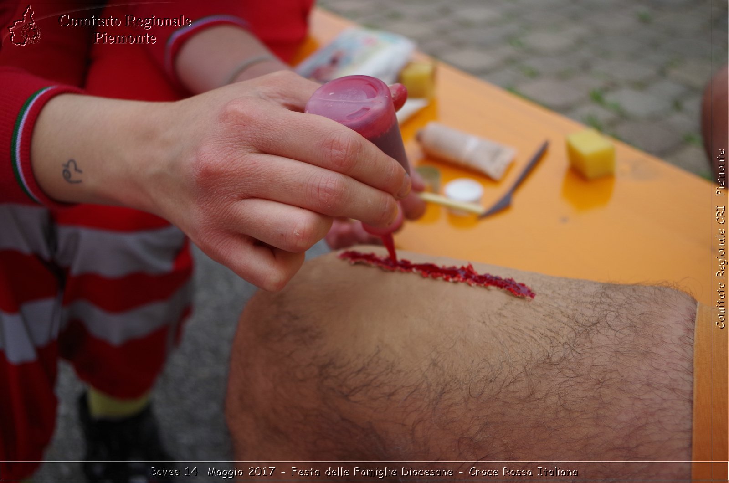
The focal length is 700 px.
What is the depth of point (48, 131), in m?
0.483
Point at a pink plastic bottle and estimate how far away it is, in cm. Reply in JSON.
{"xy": [366, 120], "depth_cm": 42.3}
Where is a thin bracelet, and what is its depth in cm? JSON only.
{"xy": [248, 65], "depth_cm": 59.0}
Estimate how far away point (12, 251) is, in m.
0.549
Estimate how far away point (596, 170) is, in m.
0.702
